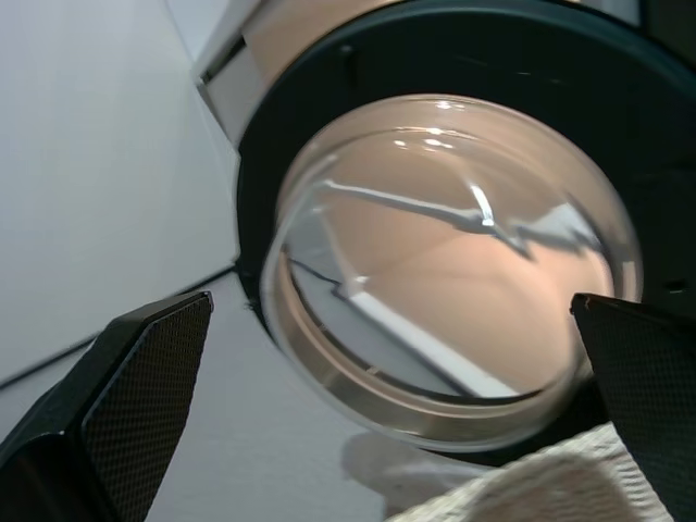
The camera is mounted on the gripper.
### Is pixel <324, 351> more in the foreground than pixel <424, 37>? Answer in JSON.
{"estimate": false}

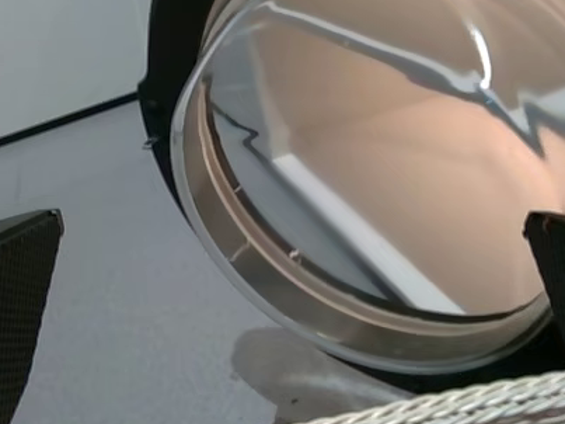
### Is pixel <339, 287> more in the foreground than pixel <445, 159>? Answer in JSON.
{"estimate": false}

